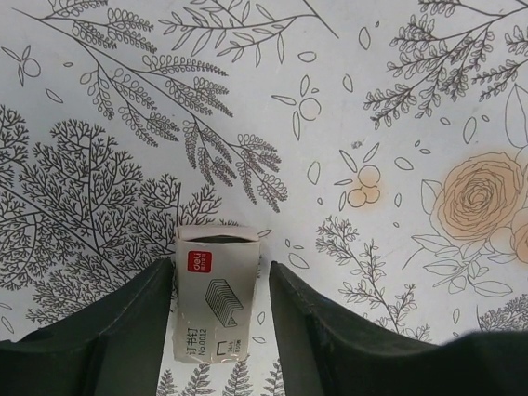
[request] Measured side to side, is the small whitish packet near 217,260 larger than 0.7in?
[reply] Yes.
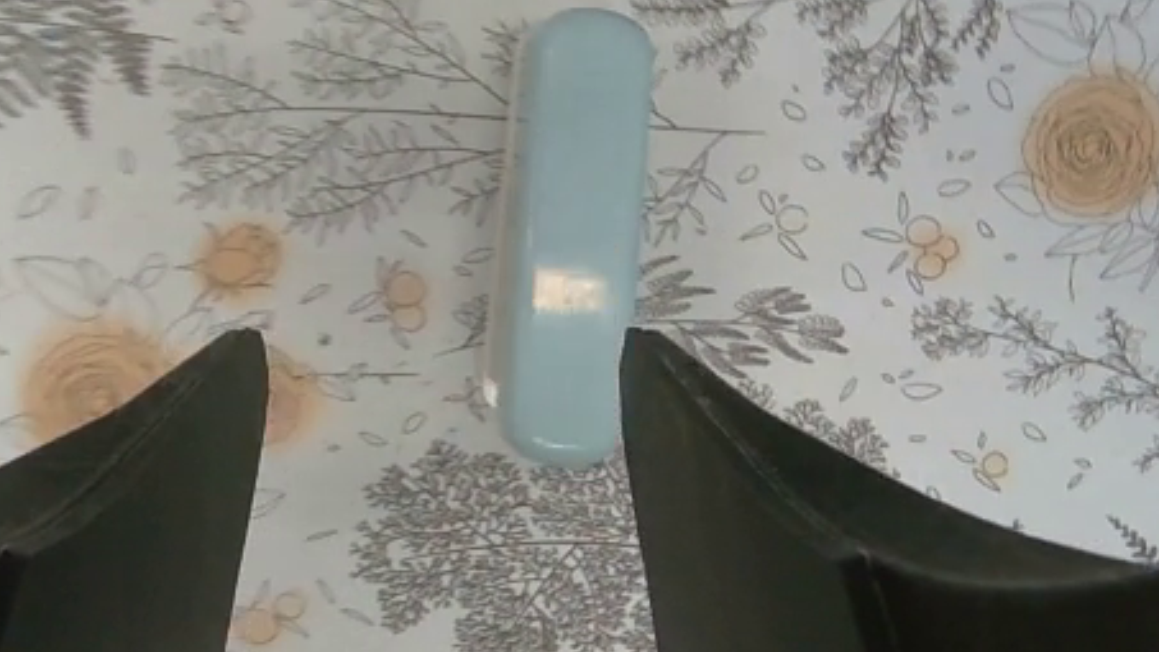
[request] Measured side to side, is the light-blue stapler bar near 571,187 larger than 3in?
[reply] No.
